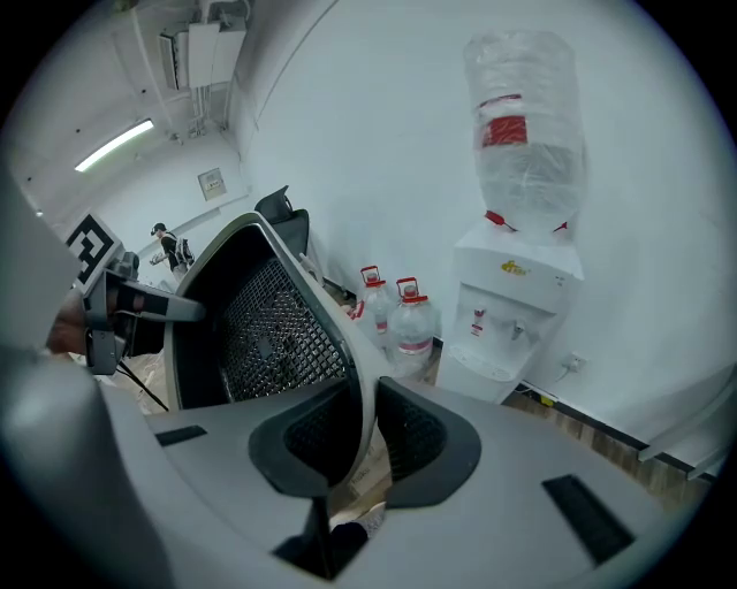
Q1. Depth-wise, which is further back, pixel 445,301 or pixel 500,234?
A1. pixel 445,301

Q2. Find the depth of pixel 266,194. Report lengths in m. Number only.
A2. 2.159

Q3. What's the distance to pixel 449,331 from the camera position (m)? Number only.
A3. 0.564

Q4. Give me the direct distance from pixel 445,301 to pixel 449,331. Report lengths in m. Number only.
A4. 0.345

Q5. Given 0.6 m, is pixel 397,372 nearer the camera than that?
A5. Nope.

